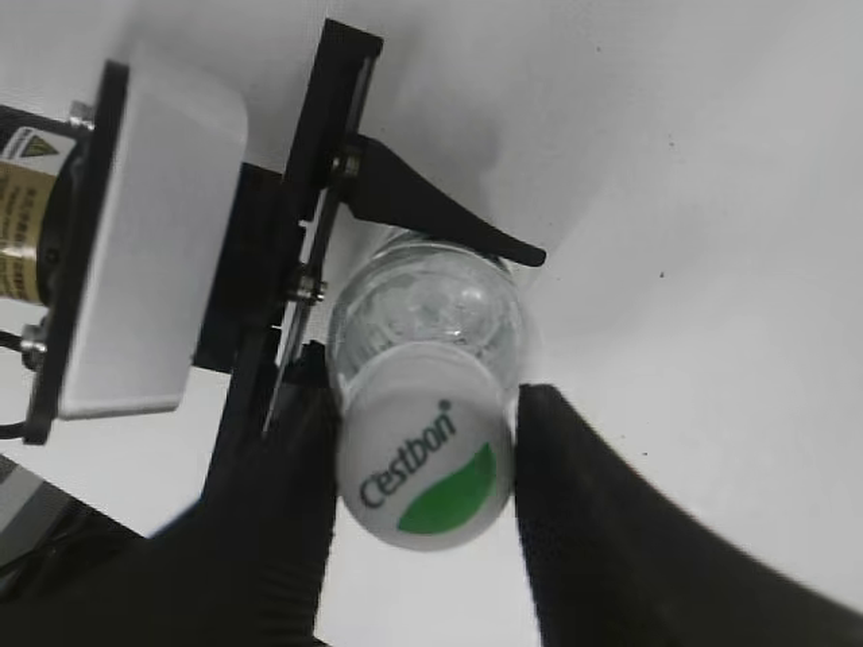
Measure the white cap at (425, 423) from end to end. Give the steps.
Actual span ≈ 3.5 cm
Edges: (425, 343), (425, 549)
Span in the image = 549 - 343 = 206 px
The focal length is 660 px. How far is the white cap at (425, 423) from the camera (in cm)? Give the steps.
Depth = focal length × actual span / span in the image = 660 × 3.5 / 206 = 11.2 cm
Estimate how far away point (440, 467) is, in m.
0.108
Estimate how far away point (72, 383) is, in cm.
12.6
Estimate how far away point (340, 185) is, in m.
0.202
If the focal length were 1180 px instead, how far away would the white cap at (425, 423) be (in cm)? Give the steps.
Depth = focal length × actual span / span in the image = 1180 × 3.5 / 206 = 20.0 cm
